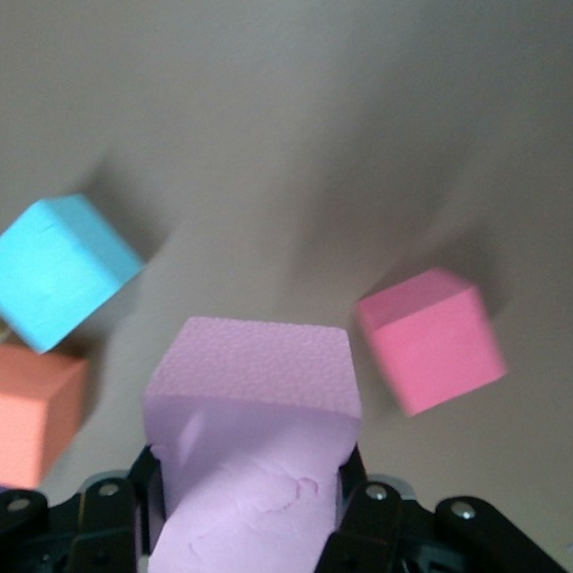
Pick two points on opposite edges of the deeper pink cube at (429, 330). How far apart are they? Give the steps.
True span ≈ 7.9 cm
Edge pixels: (407, 279), (457, 396)
Apparent span = sqrt((457 - 407)^2 + (396 - 279)^2) = 127 px
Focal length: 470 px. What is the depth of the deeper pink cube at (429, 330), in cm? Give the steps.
Depth = focal length * true span / apparent span = 470 * 7.9 / 127 = 29.2 cm
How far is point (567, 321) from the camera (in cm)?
33.2
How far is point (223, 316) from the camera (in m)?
0.322
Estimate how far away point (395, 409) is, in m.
0.345
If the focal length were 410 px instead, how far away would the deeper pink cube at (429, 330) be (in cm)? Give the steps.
Depth = focal length * true span / apparent span = 410 * 7.9 / 127 = 25.5 cm
